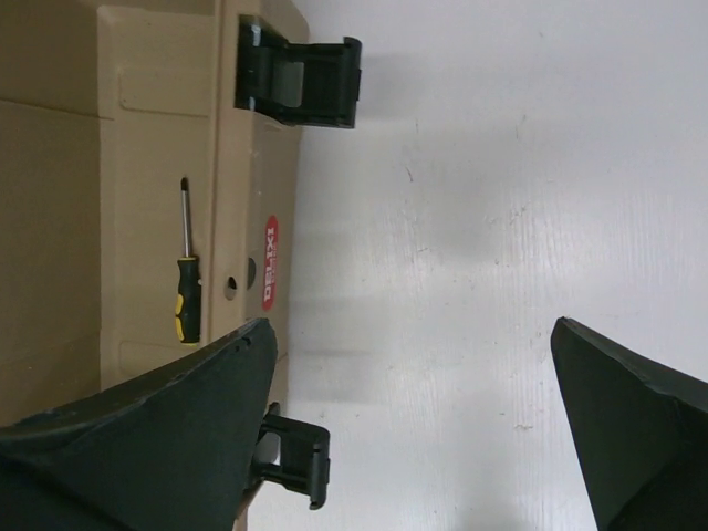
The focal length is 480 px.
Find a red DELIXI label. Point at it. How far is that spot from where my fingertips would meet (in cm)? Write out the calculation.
Where the fingertips would meet: pixel (414, 327), depth: about 14.9 cm
Red DELIXI label: pixel (272, 220), depth: about 38.0 cm
Ahead = object depth - fingertip depth = 38.0 - 14.9 = 23.1 cm
Right of the fingertips: about -11.5 cm
Down from the fingertips: about -5.7 cm
Total distance = sqrt(ahead^2 + right^2 + down^2) = sqrt(23.1^2 + (-11.5)^2 + (-5.7)^2) = 26.4 cm
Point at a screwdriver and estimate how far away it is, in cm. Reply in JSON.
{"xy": [188, 264], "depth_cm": 44.7}
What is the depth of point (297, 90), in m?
0.297
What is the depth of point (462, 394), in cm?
46.2
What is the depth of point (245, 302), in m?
0.283
